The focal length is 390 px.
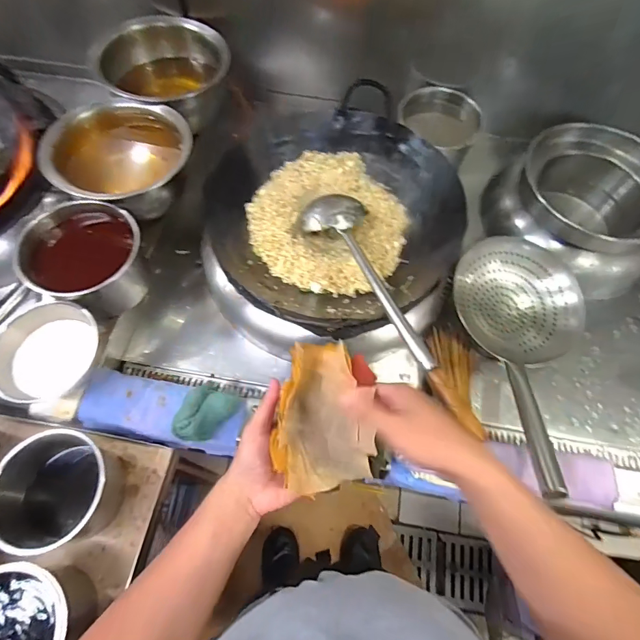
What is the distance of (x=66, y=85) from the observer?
1010 mm

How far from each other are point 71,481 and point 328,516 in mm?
874

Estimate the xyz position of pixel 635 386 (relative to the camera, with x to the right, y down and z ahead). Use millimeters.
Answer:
(605, 128, 748)

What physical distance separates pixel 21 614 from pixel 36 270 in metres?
0.512

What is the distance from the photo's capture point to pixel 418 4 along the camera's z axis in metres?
1.030

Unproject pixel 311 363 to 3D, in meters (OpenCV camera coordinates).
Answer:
(-0.010, 0.051, 0.450)

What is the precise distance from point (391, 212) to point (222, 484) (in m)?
0.568

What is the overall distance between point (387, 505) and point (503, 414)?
0.715 meters

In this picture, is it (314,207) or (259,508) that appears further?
(314,207)

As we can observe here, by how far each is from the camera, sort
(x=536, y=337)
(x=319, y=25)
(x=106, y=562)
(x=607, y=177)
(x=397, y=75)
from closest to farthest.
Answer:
(x=106, y=562)
(x=536, y=337)
(x=607, y=177)
(x=319, y=25)
(x=397, y=75)

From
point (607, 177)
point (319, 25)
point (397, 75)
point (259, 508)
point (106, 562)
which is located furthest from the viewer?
point (397, 75)

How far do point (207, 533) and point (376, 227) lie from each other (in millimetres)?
569

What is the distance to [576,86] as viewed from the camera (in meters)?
1.162

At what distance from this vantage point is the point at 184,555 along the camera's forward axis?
363 mm

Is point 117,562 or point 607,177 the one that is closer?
point 117,562

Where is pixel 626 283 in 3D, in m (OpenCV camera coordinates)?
(0.671, -0.079, 0.855)

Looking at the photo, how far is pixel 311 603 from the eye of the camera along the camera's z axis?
0.314 m

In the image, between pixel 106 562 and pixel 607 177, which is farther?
pixel 607 177

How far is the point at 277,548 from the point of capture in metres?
1.215

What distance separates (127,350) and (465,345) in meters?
0.675

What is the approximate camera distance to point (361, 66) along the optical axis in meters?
1.100

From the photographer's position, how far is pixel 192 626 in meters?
0.339

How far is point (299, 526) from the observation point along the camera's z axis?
1252 mm
